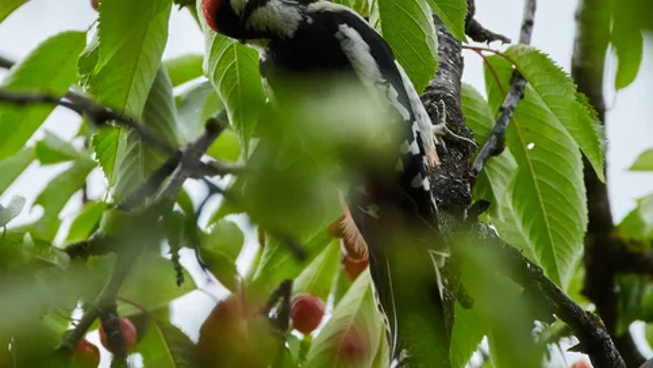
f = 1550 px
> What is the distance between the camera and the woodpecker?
31.9 in
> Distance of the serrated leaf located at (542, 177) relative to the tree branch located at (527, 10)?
4.6 in
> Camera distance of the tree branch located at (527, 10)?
31.3 in
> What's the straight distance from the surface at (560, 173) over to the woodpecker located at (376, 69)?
5.6 in
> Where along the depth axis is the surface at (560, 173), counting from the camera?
27.9 in
